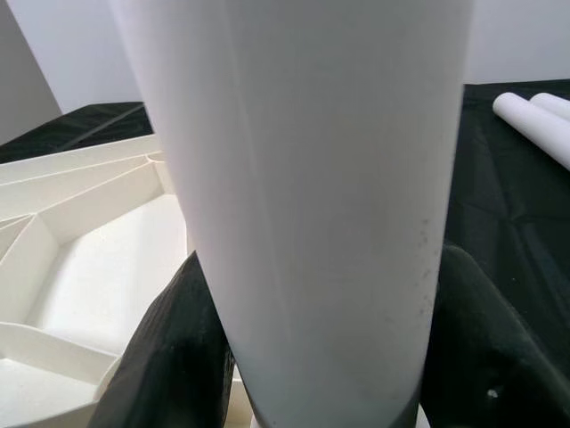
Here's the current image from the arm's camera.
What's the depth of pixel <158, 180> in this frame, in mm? 337
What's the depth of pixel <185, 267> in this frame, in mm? 71
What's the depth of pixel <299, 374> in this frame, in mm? 57
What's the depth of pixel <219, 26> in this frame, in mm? 41
